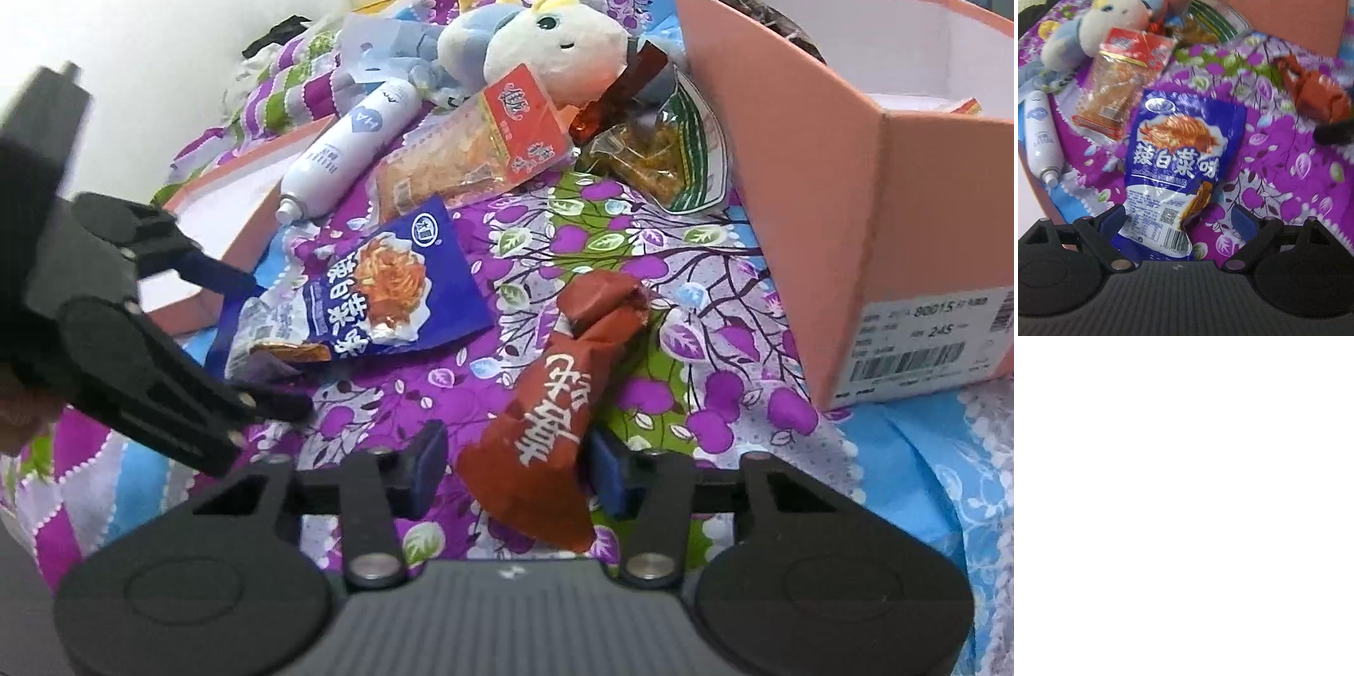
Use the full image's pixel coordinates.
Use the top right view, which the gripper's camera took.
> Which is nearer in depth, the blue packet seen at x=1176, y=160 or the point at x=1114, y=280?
point at x=1114, y=280
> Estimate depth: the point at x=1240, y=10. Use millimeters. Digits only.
206
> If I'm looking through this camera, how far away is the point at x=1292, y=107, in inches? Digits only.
6.8
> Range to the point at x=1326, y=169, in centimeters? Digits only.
14.4
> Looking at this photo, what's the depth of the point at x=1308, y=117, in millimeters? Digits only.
161
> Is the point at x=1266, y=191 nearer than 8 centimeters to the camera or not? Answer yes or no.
no
